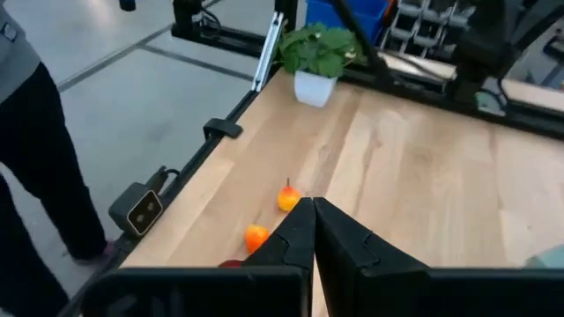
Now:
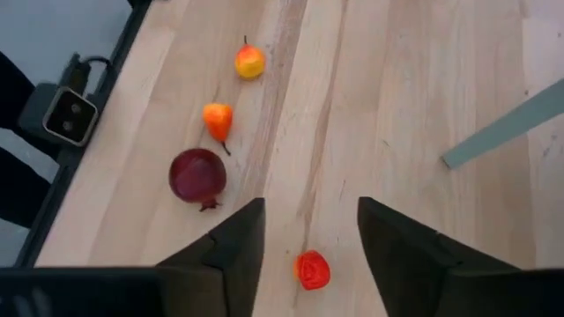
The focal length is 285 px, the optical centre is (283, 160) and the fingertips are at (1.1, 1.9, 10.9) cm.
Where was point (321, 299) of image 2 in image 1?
out of view
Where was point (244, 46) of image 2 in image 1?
[286, 185]
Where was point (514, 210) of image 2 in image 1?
out of view
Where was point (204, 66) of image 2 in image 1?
[251, 193]
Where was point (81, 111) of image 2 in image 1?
[152, 209]
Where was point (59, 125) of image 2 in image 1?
[135, 216]
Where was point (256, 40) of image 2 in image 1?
[296, 183]
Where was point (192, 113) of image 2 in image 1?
[234, 229]
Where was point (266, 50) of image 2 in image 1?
[302, 192]
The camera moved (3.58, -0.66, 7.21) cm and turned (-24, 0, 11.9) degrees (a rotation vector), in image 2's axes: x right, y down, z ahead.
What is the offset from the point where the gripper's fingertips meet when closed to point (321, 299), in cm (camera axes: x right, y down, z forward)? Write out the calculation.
Match in image 1: out of view, so can't triangulate
Depth ≈ 23.5 cm
Right of the camera = (x − centre x) × depth ÷ focal length = (321 − 283) × 23.5 ÷ 285 = 3.1 cm
Down from the camera = (y − centre y) × depth ÷ focal length = (299 − 160) × 23.5 ÷ 285 = 11.5 cm
Offset = (right, down, depth) − fingertips = (3.1, 11.5, 23.5) − (1.1, 1.9, 10.9) = (2.0, 9.6, 12.6) cm
Between the fingers? no
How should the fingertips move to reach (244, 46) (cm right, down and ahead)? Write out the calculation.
Match in image 1: (286, 185)
Lens distortion: small
With the camera's turn undone = (286, 185) rotated by (24, 0, -11.9) degrees = (279, 62)
Parallax in x = 279 − 244 = 35 px
Pixels from centre = 279 − 283 = -4 px
Depth = (focal length × move right − pixels from centre × move ahead) ÷ parallax = (285 × 3.58 − (-4) × 7.21) ÷ 35 = (1020.3 − (-28.84)) ÷ 35 = 1049.14 ÷ 35 = 30.0 cm
Right of the camera = (x − centre x) × depth ÷ focal length = (244 − 283) × 30.0 ÷ 285 = -4.1 cm
Down from the camera = (y − centre y) × depth ÷ focal length = (46 − 160) × 30.0 ÷ 285 = -12.0 cm
Offset = (right, down, depth) − fingertips = (-4.1, -12.0, 30.0) − (1.1, 1.9, 10.9) = (-5.2, -13.9, 19.1) cm
Between the fingers? no
